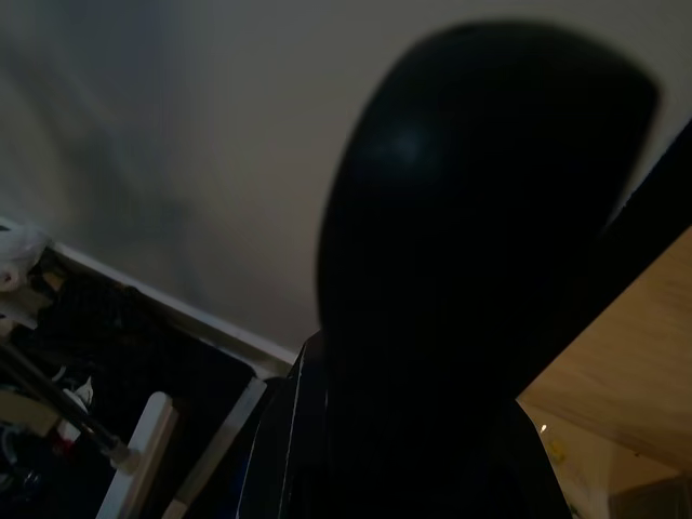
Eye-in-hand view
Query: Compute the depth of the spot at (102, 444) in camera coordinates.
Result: ~0.499m
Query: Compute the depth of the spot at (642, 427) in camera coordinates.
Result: ~0.769m
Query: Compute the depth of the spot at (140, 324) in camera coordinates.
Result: ~0.693m
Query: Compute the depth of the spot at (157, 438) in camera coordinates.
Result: ~0.555m
